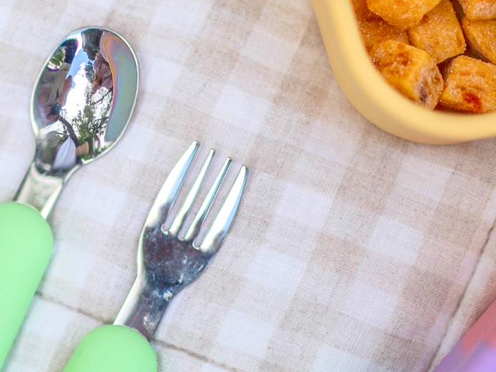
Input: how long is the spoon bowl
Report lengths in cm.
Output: 4.7
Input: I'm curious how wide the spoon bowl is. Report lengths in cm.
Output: 2.5
